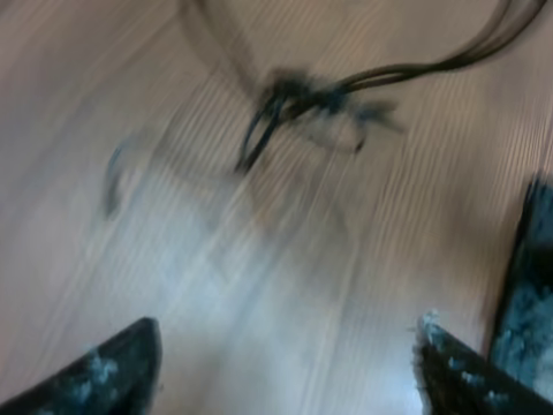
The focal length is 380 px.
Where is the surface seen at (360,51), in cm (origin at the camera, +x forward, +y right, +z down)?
(57.0, 12.9, -24.1)

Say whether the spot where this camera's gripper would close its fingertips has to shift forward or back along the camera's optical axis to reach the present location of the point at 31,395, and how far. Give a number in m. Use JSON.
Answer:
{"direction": "back", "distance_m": 0.036}

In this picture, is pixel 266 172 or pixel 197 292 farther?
pixel 266 172

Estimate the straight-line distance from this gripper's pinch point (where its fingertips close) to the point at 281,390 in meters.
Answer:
0.346

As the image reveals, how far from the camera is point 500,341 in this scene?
443 millimetres

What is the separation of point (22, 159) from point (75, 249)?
0.408 ft

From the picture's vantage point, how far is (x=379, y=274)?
1.511 ft

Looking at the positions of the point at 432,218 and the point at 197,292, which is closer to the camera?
the point at 197,292

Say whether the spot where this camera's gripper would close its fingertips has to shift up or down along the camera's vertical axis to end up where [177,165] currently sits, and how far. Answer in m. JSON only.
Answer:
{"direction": "up", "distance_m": 0.085}

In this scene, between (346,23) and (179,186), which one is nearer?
(179,186)

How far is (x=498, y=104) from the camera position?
1.920 ft

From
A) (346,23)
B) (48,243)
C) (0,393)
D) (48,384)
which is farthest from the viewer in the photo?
(346,23)

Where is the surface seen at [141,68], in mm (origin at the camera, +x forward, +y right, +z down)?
(498, -177, -182)

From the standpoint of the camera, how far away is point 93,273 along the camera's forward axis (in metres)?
0.409

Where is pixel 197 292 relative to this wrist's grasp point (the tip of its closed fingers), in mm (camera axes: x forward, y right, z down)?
(325, -91, 60)

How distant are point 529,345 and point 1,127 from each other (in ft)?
2.235

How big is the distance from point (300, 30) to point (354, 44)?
86 millimetres

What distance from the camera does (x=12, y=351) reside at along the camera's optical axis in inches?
14.74

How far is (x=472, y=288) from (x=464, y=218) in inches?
3.79

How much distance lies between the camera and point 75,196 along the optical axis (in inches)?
16.99

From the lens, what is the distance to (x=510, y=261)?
0.496 meters

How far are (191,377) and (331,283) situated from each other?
0.185m

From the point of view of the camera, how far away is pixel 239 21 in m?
0.549

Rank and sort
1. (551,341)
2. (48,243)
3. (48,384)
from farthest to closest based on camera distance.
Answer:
(551,341), (48,243), (48,384)

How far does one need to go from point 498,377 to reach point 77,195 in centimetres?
45.5

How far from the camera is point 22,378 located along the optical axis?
36.9 cm

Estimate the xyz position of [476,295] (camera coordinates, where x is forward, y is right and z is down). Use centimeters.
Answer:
(47.3, 26.0, 11.5)
